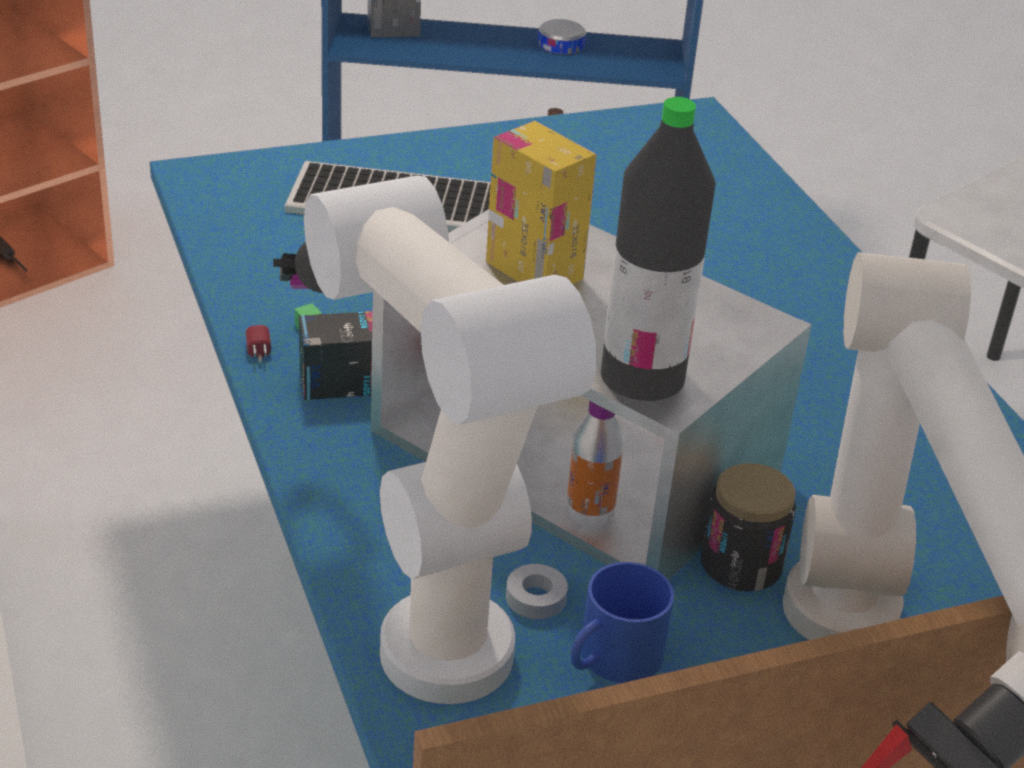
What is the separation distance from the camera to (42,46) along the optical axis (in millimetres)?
3107

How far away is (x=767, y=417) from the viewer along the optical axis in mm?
1830

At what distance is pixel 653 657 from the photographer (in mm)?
1661

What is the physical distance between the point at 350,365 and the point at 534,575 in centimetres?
38.6

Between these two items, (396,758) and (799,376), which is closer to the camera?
(396,758)

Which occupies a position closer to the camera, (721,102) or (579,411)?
(579,411)

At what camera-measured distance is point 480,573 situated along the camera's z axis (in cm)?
157.7

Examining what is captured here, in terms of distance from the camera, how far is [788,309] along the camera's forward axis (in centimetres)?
223.4

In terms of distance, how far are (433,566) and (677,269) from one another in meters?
0.367

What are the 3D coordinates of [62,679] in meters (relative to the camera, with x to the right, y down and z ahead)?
(-0.666, 0.438, 2.468)

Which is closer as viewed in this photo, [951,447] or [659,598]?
[951,447]

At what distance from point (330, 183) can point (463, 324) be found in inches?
44.64

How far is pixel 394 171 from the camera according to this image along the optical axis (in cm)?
243.6

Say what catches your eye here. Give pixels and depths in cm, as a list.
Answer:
- box (539,204): 177.1 cm

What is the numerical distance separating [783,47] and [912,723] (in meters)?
3.187

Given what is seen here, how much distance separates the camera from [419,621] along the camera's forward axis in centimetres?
161.6

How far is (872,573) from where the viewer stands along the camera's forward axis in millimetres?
1672

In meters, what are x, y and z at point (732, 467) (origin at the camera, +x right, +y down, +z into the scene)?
(0.235, 0.089, 1.774)
